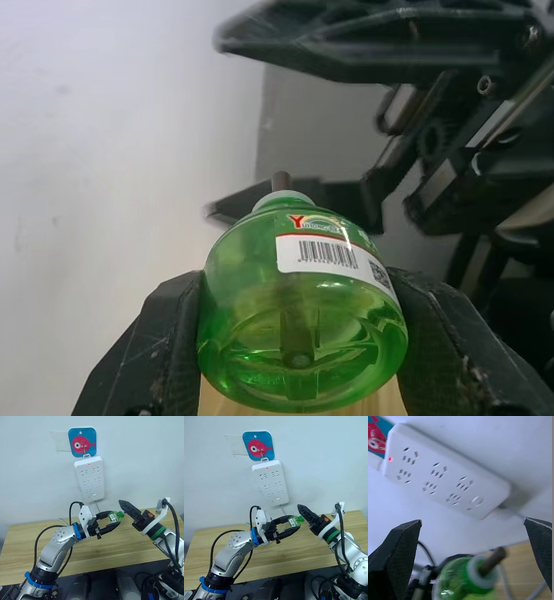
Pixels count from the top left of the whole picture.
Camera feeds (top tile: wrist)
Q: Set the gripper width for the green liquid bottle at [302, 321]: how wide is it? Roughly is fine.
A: 4cm.
